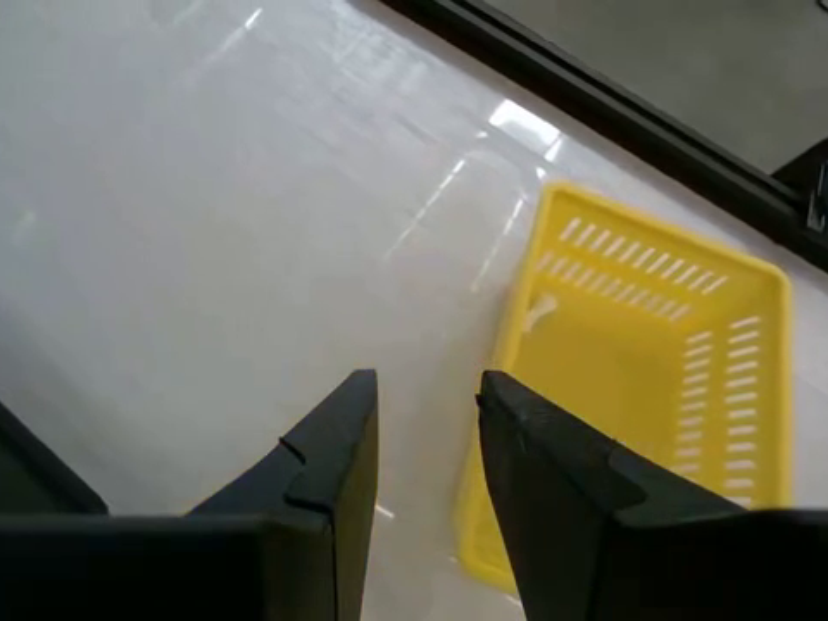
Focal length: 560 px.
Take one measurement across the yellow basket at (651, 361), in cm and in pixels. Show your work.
Physical size ≈ 11.5 cm
Edges: (514, 288), (789, 398)
Size in the image = sqrt((789 - 514)^2 + (398 - 288)^2) = 296 px
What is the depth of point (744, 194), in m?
0.308
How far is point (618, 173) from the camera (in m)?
0.314
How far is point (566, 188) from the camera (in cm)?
22.5
